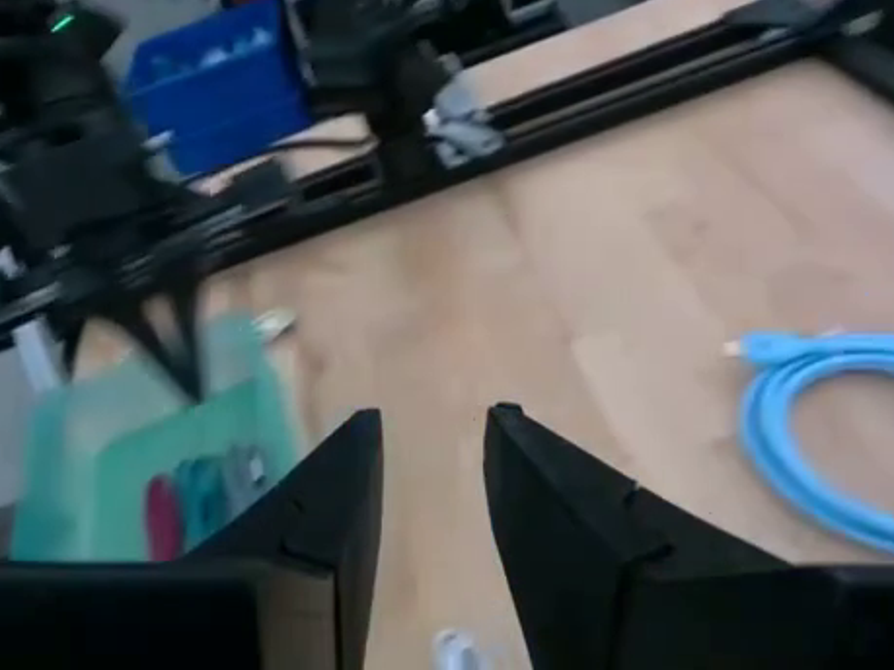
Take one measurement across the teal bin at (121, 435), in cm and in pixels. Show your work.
True span ~ 19.9 cm
Edges: (17, 514), (283, 393)
Span in pixels = sqrt((283 - 17)**2 + (514 - 393)**2) = 292 px
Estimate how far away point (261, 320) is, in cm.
53.8
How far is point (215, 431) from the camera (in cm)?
48.6
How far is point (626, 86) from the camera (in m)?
0.57
